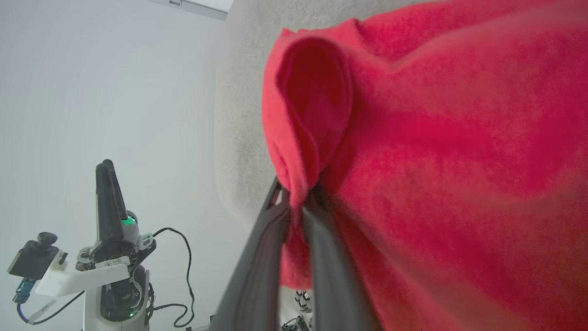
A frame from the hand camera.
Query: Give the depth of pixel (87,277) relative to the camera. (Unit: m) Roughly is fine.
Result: 0.23 m
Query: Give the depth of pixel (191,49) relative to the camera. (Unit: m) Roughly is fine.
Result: 0.82 m
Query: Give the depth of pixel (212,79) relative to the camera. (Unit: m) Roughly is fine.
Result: 0.86 m
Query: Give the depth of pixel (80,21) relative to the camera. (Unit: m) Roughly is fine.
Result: 0.67 m
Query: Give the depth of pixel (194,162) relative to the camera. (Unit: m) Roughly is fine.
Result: 0.78 m
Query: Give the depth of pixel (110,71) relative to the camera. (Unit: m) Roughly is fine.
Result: 0.72 m
